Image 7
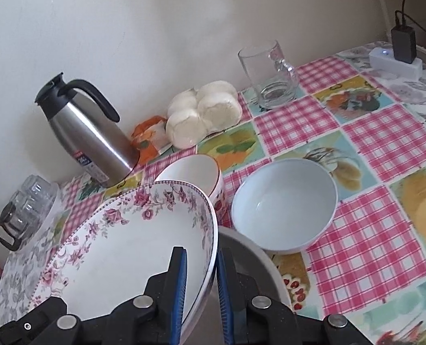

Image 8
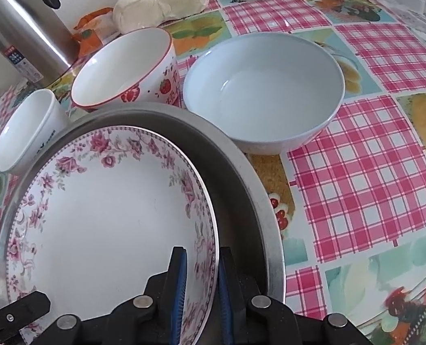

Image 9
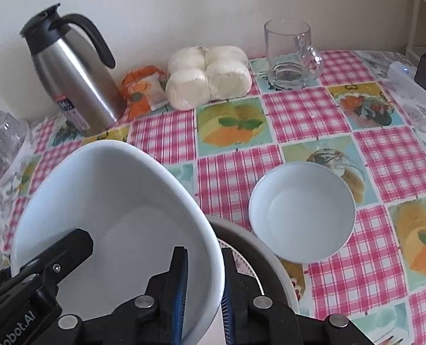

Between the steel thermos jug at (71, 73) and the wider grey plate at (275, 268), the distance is 433 millimetres.
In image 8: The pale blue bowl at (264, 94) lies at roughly 189 millimetres from the camera.
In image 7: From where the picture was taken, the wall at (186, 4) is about 460 millimetres away.
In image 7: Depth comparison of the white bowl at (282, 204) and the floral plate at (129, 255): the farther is the white bowl.
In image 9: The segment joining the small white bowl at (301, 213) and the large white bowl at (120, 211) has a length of 199 millimetres.
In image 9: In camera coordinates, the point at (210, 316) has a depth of 76 millimetres.
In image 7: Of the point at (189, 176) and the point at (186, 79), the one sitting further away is the point at (186, 79).
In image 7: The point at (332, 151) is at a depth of 325 millimetres.
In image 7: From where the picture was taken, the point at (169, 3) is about 454 millimetres away.
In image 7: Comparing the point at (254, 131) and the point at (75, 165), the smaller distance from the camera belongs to the point at (254, 131).
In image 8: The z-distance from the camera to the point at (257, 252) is 107 millimetres.
